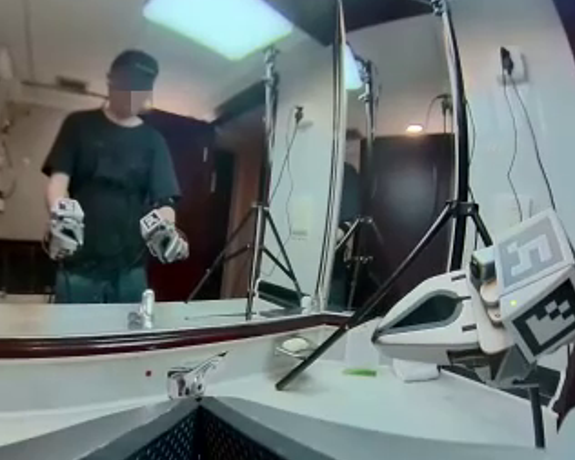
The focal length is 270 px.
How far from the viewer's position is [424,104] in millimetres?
969

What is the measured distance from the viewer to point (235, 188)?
2210 millimetres

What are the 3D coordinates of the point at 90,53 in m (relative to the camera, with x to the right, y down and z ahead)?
(-1.120, -1.162, 1.275)

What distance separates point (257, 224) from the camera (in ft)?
2.925

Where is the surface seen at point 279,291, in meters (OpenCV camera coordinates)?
(-0.028, 0.259, 1.155)

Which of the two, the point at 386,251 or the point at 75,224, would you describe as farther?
the point at 386,251

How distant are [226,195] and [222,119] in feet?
1.998

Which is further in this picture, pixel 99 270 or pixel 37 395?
pixel 99 270

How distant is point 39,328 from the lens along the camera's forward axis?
50.7cm

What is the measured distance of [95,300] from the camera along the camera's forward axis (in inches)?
32.45

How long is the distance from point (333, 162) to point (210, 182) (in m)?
1.534

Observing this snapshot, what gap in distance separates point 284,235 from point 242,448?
1.121 m

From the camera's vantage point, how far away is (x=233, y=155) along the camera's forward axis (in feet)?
7.109

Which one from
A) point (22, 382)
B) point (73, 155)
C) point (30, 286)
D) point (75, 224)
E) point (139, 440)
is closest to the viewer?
point (139, 440)

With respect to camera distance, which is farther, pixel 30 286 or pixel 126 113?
pixel 30 286

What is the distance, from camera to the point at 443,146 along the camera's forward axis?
0.938 metres

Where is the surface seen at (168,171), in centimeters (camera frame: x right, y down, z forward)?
(-46.4, -24.6, 102.5)

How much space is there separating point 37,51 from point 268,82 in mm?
1511

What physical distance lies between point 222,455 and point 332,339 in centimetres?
48.1

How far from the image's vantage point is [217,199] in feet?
7.098

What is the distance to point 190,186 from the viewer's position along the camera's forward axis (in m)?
1.935

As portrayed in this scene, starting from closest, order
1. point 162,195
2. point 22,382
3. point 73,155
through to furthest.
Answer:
1. point 22,382
2. point 73,155
3. point 162,195

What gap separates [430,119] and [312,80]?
0.508 m
